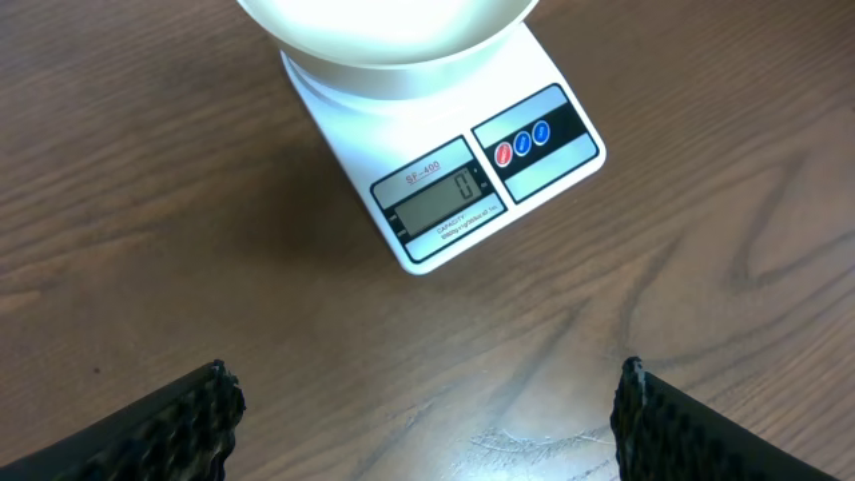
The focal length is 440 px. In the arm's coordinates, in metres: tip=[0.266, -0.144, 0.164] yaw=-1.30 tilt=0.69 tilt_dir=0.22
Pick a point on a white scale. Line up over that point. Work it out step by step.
White scale: at (458, 155)
Where the gripper would land: (417, 362)
Error right in the picture ≈ 0.023 m
Error up in the picture ≈ 0.124 m
Picture right, in the arm's axes = (cos(yaw), sin(yaw)) = (cos(-1.30), sin(-1.30)) = (0.267, -0.964)
Picture up, in the arm's axes = (-sin(yaw), cos(yaw)) = (0.964, 0.267)
Move = error right × picture right + error up × picture up = 0.023 × (0.267, -0.964) + 0.124 × (0.964, 0.267) = (0.126, 0.011) m
Goal = tip + move = (0.266, -0.144) + (0.126, 0.011) = (0.392, -0.133) m
Distance to move = √(0.126² + 0.011²) = 0.126 m
Lined up to begin with (within 0.02 m)? 0.126 ≥ 0.02, so no
